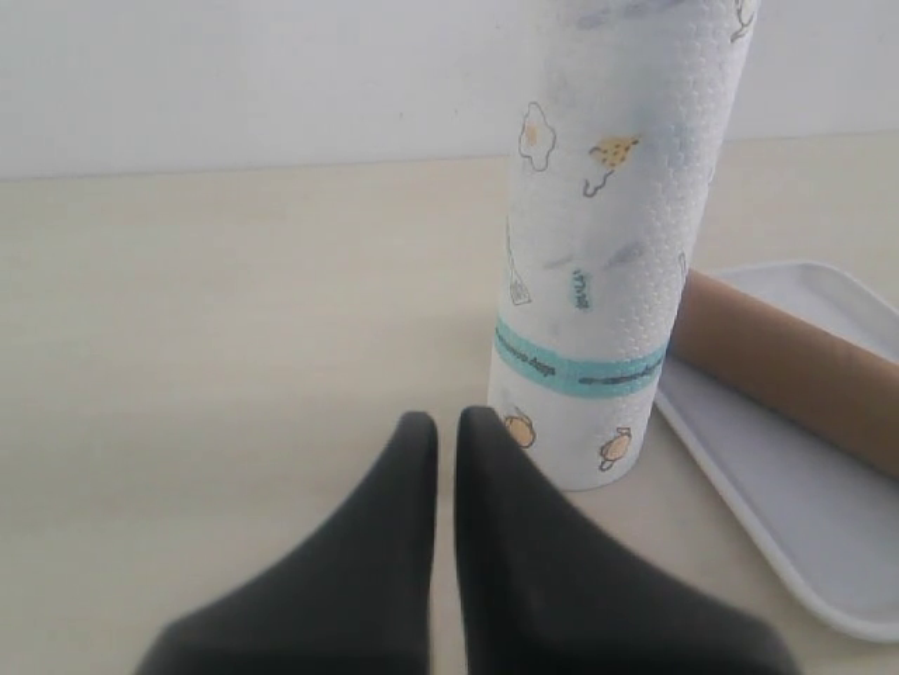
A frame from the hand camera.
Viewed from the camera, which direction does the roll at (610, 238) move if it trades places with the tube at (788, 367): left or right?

right

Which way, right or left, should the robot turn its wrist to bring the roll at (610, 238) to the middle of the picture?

right

